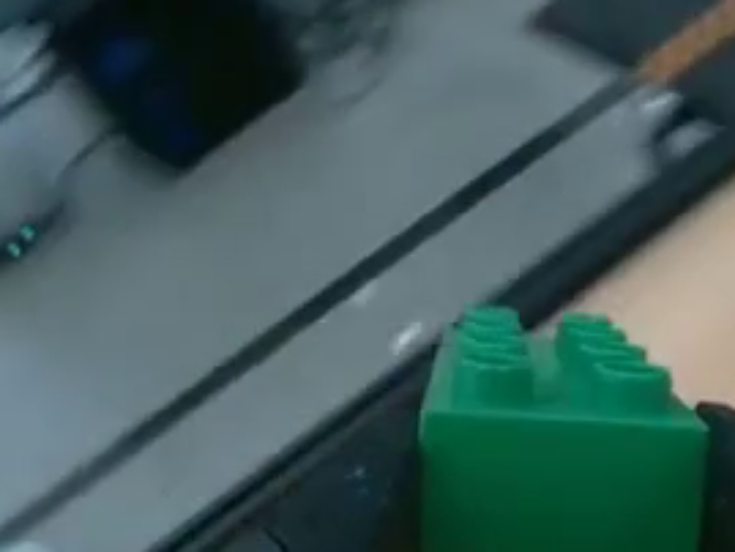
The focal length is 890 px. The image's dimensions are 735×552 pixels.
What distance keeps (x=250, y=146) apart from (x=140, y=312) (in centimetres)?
58.2

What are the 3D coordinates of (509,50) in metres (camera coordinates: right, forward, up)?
(0.363, 2.217, 0.567)

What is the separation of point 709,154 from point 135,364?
66.72 inches

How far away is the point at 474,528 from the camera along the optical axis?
0.10m

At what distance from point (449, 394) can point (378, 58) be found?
2.45 meters

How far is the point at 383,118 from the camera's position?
2.25 metres

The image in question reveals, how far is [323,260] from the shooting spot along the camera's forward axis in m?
1.95

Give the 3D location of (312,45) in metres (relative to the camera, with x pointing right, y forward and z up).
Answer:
(-0.151, 2.690, 0.685)

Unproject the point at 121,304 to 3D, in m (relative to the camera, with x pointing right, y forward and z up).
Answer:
(-0.562, 2.151, -0.069)

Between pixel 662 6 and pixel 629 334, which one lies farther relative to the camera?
pixel 662 6

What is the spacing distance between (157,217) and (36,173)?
659 millimetres

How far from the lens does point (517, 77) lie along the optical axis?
6.967 ft

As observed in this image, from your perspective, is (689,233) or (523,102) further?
(523,102)

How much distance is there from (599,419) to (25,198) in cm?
283.9

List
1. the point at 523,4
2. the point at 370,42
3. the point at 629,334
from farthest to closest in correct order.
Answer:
the point at 370,42 > the point at 523,4 > the point at 629,334

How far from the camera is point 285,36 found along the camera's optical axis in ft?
8.39

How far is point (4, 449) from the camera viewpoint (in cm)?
194.7

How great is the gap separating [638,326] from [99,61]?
7.426 feet

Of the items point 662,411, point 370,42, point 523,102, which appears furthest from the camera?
point 370,42

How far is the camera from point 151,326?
6.684 ft

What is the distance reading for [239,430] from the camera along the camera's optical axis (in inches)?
68.24

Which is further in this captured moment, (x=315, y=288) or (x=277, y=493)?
(x=315, y=288)

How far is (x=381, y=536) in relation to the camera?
0.07 meters
